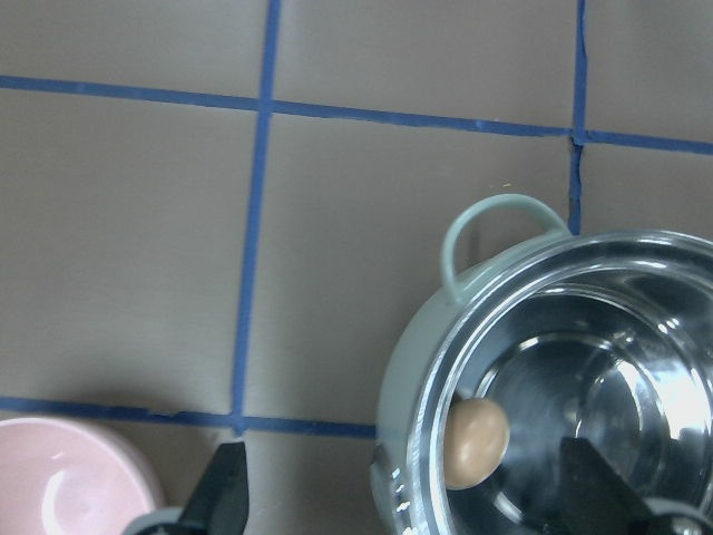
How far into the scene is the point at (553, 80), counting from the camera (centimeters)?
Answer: 41.6 cm.
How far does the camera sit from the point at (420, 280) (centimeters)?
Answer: 39.6 cm.
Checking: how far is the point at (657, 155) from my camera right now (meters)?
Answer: 0.412 m.
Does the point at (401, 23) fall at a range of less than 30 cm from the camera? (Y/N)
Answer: N.
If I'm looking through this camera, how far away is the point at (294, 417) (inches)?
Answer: 15.0 in.
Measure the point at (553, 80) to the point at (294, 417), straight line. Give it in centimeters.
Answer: 33.4 cm.
